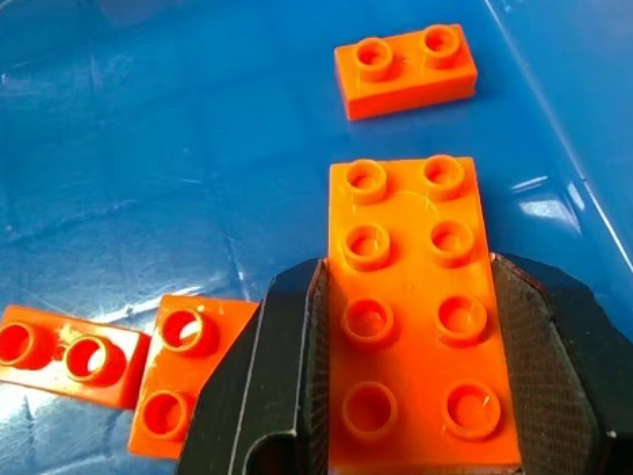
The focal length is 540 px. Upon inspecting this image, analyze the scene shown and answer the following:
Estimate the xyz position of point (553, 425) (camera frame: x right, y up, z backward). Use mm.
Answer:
(31, -25, -69)

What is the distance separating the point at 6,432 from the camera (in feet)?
0.383

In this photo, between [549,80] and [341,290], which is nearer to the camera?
[341,290]

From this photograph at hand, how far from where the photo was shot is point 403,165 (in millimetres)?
113

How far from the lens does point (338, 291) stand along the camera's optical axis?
0.103 m

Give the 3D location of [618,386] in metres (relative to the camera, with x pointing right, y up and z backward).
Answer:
(0.036, -0.018, -0.062)

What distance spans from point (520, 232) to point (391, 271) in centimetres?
3.3

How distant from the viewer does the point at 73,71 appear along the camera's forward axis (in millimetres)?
159

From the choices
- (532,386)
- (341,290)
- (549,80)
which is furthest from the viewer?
(549,80)

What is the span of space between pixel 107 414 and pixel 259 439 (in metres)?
0.069

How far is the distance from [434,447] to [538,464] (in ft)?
0.054

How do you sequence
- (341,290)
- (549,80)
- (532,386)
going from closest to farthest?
1. (532,386)
2. (341,290)
3. (549,80)

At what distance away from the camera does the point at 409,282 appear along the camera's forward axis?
101mm

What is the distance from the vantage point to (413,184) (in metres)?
0.110

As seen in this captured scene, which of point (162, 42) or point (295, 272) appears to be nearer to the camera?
point (295, 272)

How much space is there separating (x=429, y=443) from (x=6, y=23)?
6.99 inches

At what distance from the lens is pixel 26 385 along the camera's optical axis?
0.366 feet

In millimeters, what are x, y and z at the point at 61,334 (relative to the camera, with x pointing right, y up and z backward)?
(-54, -21, -114)

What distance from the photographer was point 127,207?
0.136m

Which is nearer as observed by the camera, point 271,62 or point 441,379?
point 441,379

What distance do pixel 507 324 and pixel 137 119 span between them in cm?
11.1

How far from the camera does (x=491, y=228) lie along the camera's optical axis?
116 mm

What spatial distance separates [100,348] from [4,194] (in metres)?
0.063
